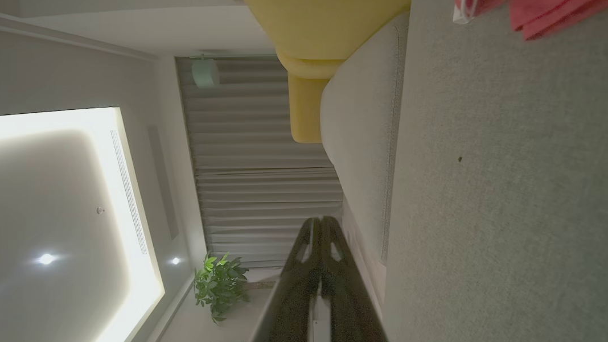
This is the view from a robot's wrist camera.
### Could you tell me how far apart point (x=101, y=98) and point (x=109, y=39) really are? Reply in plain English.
That's roughly 0.52 m.

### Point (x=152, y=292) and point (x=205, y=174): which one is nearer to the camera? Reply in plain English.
It's point (x=152, y=292).

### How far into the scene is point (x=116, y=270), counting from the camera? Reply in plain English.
Around 2.80 m.

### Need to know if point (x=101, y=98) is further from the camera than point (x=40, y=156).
Yes

